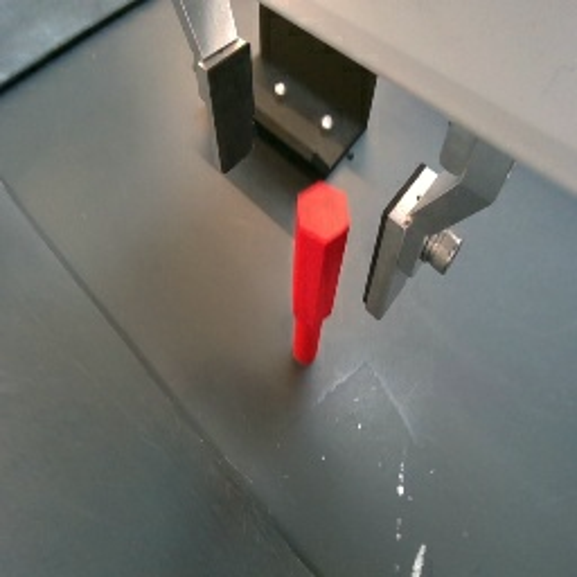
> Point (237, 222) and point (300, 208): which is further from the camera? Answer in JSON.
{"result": "point (237, 222)"}
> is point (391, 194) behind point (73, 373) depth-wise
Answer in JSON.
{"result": true}
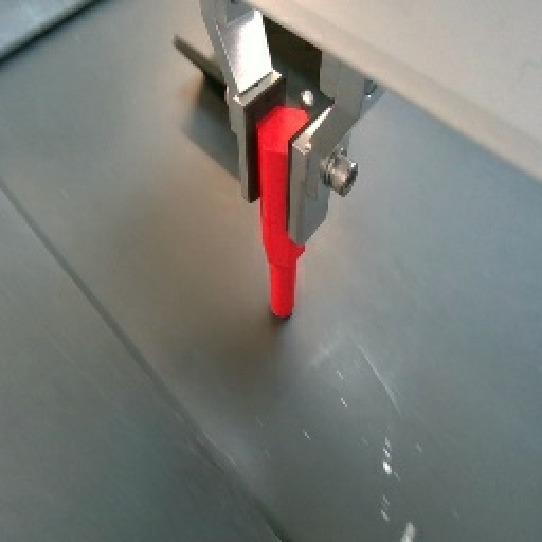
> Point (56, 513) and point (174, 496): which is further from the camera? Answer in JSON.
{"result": "point (174, 496)"}
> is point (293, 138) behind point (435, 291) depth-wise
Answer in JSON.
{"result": false}
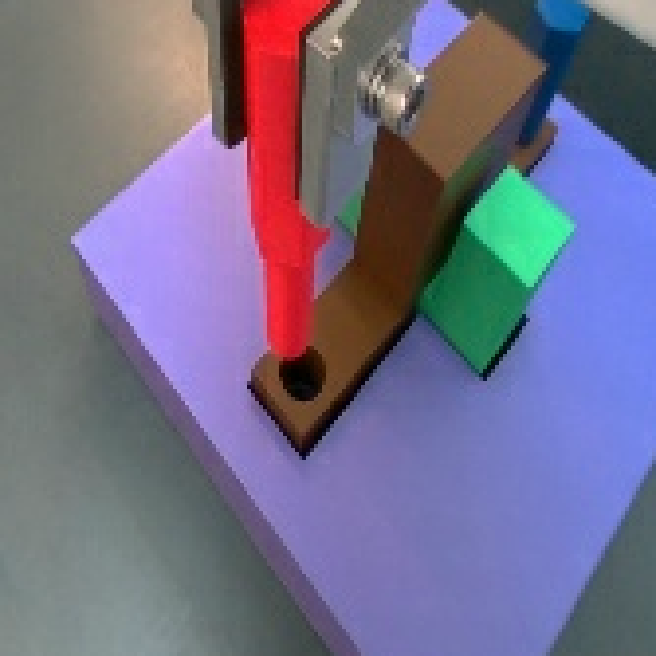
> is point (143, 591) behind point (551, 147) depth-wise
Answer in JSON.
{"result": false}
